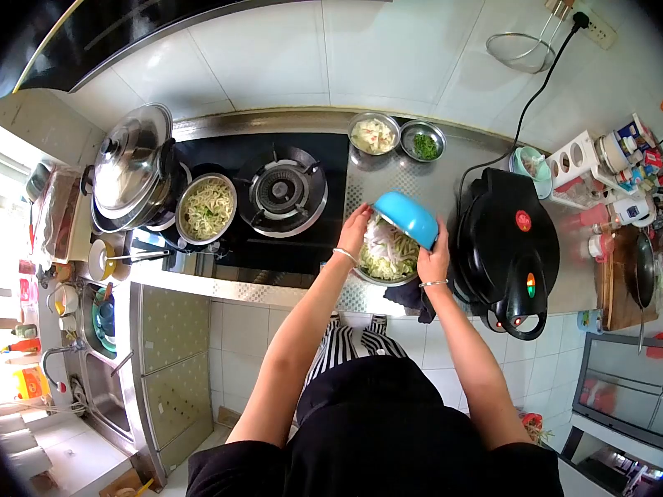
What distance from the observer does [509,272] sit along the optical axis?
493 mm

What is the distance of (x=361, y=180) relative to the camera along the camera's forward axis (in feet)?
2.25

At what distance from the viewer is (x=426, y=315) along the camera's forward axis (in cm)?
59.2

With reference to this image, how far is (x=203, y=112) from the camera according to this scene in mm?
667

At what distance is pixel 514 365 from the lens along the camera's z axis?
1247 millimetres

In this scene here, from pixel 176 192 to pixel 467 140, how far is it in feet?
2.96

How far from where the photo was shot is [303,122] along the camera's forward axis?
2.324 ft

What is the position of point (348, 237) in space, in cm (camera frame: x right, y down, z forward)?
(3.0, -2.1, 46.4)

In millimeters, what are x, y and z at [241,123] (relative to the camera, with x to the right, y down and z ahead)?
(-292, -401, 714)

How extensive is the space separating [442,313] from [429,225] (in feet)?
0.55

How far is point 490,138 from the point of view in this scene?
0.65 meters

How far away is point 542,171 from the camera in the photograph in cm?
58.8

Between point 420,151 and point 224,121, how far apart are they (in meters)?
0.62

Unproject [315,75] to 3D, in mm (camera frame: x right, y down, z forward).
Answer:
(-44, -437, 533)

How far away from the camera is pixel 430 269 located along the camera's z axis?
1.529 feet
